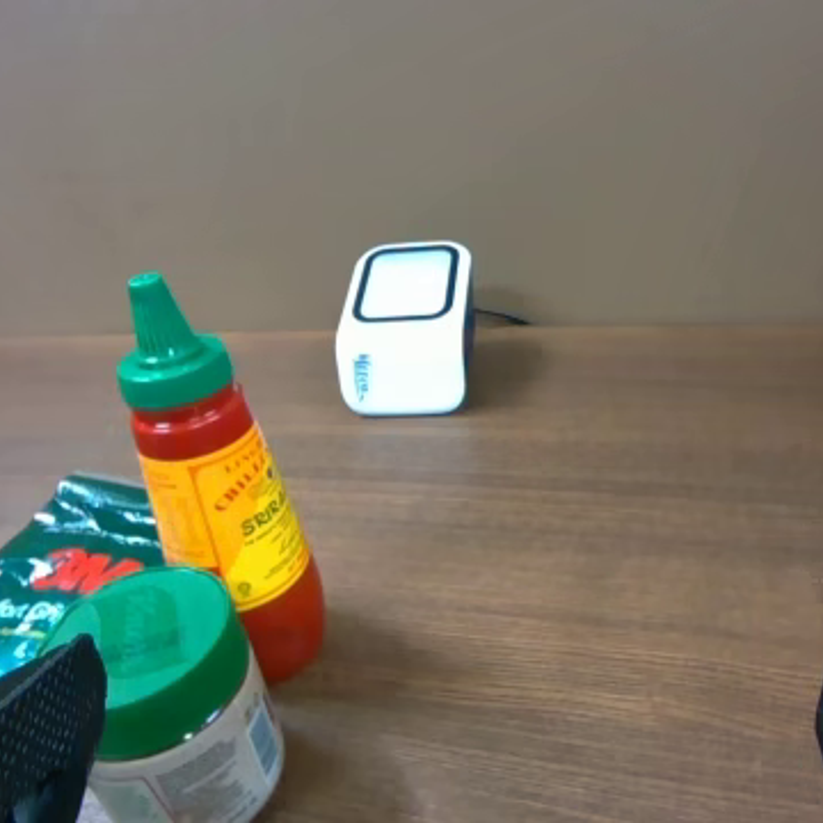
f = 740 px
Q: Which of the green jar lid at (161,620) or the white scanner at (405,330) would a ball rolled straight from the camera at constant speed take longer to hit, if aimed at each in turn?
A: the white scanner
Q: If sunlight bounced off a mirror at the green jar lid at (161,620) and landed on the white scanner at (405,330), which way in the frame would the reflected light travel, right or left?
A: right
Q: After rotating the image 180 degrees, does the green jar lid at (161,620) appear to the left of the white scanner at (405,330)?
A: no
